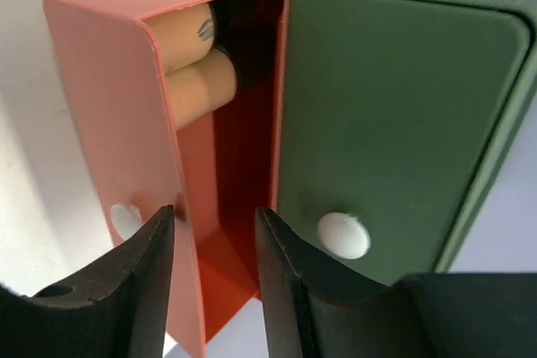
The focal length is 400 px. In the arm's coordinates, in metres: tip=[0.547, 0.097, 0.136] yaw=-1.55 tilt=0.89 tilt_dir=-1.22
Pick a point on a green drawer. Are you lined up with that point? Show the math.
Green drawer: at (410, 89)
Going straight down, the gripper lands at: (105, 153)
Gap right in the picture ~ 0.039 m
Gap up in the picture ~ 0.051 m
Picture right, in the arm's axes = (cos(yaw), sin(yaw)) = (cos(-1.55), sin(-1.55)) = (0.021, -1.000)
Picture up, in the arm's axes = (-sin(yaw), cos(yaw)) = (1.000, 0.021)
Move = gap right * picture right + gap up * picture up = 0.039 * (0.021, -1.000) + 0.051 * (1.000, 0.021) = (0.052, -0.038) m
New position = tip + move = (0.547, 0.097) + (0.052, -0.038) = (0.599, 0.059) m
Length of the move = sqrt(0.052**2 + (-0.038)**2) = 0.064 m
Lined up (within 0.02 m)? 0.064 >= 0.02, so no
